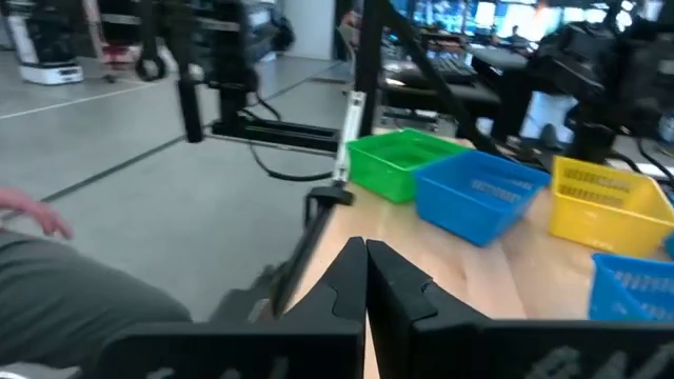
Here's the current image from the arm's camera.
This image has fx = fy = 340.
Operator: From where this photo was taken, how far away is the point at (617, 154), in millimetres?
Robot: 535 mm.
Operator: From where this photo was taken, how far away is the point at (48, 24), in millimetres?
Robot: 3600 mm.
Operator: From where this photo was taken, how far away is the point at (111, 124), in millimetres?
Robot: 3037 mm.
